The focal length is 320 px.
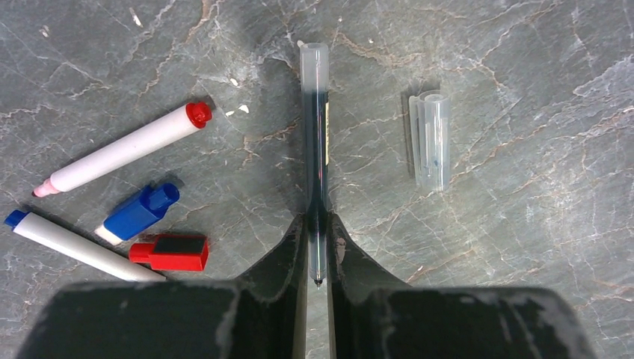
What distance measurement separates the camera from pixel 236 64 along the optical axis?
11.2cm

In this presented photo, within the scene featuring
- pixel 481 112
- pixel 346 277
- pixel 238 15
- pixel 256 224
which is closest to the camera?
pixel 346 277

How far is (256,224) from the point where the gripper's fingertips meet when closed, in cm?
2.9

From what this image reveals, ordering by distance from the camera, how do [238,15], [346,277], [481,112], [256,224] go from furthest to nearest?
[256,224] → [481,112] → [238,15] → [346,277]

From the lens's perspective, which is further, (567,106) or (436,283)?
(436,283)

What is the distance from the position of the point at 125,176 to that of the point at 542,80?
0.170 m

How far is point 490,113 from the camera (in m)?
0.126

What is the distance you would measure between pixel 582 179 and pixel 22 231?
25.0 cm

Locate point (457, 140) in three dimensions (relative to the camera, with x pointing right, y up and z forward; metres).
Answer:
(0.056, 0.017, 0.133)

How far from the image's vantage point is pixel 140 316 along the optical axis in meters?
0.032

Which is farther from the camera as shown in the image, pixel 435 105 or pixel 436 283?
pixel 436 283

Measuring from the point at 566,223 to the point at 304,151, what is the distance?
5.49 inches

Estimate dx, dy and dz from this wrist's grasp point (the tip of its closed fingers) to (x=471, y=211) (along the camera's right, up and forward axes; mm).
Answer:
(74, 4, 5)

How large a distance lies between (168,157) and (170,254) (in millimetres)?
46

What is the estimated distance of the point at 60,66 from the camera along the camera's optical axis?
110 mm

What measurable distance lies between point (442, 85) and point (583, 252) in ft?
0.444

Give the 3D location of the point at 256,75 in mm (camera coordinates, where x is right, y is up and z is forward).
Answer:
(-23, 37, 114)

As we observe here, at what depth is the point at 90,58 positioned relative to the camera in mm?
109

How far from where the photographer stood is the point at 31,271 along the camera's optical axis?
0.165 meters

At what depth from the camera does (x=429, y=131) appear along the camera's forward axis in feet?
0.399

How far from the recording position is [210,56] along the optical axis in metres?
0.110

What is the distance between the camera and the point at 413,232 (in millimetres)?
161

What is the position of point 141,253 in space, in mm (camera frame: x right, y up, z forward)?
(-83, -33, 148)

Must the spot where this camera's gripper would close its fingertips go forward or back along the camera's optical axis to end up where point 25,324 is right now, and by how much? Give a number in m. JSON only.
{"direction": "forward", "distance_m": 0.041}

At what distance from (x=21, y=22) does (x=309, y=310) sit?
12.6 cm

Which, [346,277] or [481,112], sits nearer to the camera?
[346,277]

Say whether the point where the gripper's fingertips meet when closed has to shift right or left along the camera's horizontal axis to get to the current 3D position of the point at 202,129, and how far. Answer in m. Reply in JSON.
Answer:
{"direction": "left", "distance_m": 0.044}
